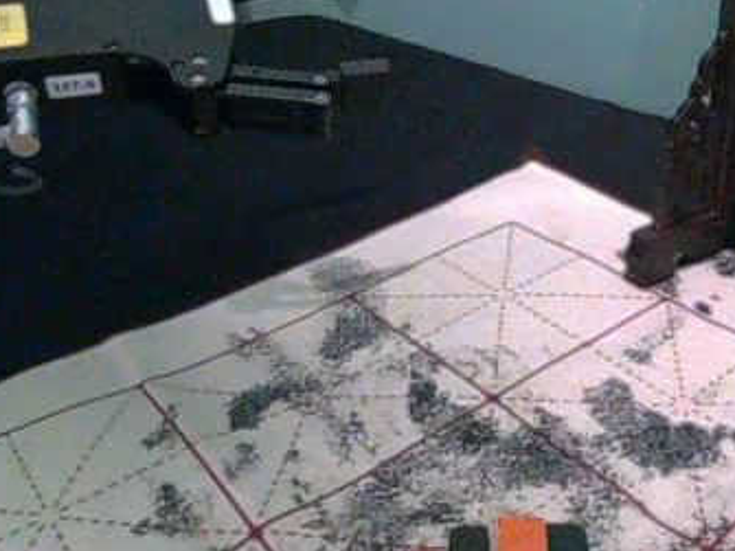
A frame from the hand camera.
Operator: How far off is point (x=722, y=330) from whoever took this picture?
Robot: 33.6cm
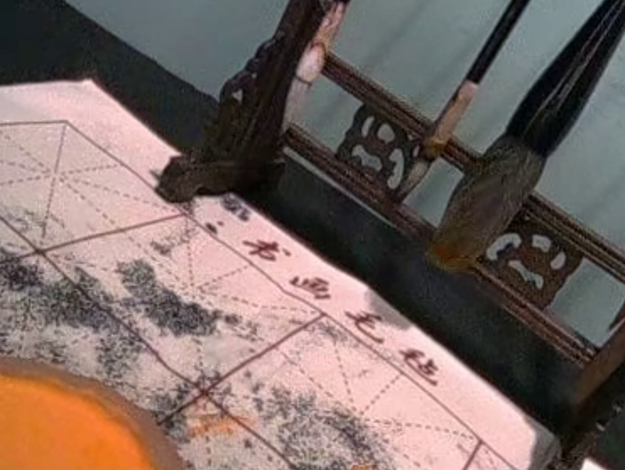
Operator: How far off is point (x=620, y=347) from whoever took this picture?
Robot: 30.2cm
